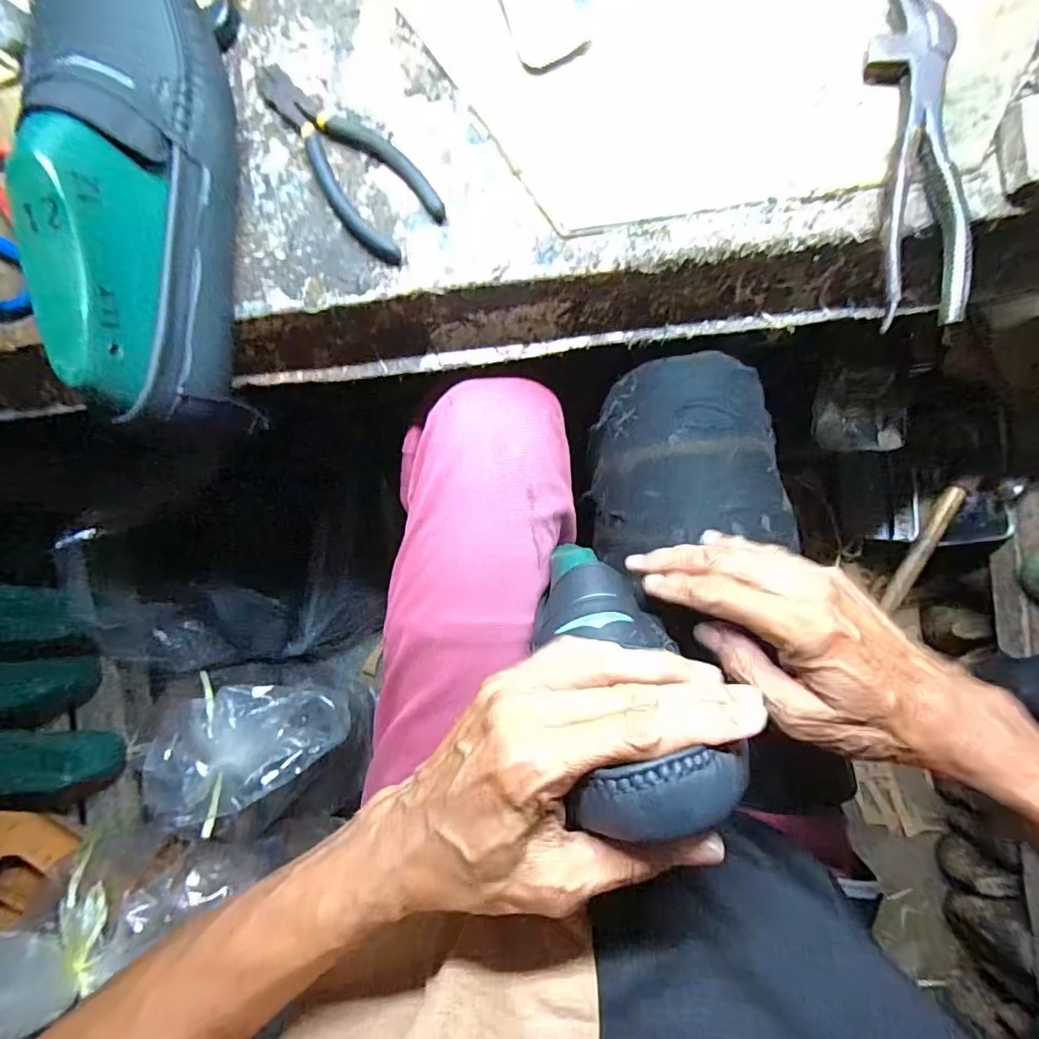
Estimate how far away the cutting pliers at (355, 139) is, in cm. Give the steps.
Opposite edges: (261, 68), (400, 265)
Actual span parallel to the image plane: about 15.5 cm
Span in pixels = sqrt((400 - 261)^2 + (265 - 68)^2) = 241 px
Focal length: about 550 px
Depth = focal length * actual span / span in pixels = 550 * 15.5 / 241 = 35.4 cm
